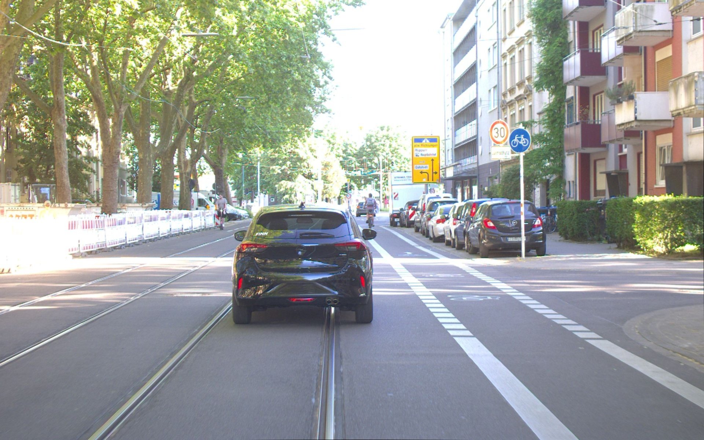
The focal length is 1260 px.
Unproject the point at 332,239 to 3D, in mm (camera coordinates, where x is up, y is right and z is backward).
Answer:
(-269, -203, -14405)

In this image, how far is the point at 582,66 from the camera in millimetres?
51598

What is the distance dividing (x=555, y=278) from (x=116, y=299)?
8.52 metres

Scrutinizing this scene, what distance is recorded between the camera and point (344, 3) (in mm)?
74406

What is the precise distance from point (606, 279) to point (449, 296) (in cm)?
477

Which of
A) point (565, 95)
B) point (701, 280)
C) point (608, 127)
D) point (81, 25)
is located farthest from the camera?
point (565, 95)

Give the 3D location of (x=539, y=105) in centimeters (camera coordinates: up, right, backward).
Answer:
(594, 1029, -6803)

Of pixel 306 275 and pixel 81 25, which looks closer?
pixel 306 275

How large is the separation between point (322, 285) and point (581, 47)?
43.9 meters

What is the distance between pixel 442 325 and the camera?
14.9 meters

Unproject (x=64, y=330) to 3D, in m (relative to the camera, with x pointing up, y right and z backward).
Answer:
(-1.34, -3.34, -14.71)

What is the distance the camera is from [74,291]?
20795mm

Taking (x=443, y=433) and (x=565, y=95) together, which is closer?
(x=443, y=433)

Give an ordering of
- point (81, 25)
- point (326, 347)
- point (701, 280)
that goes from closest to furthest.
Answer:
point (326, 347) < point (701, 280) < point (81, 25)

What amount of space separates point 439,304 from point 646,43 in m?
25.3

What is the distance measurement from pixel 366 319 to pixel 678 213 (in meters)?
15.6

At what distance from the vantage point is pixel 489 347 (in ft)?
42.5

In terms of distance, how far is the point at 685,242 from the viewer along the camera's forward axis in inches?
1119

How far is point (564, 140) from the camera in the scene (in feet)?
187

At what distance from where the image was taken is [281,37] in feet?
226

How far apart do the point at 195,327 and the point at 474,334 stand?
10.9 feet

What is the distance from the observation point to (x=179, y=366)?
11.5 meters

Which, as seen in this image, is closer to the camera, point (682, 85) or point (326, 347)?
point (326, 347)
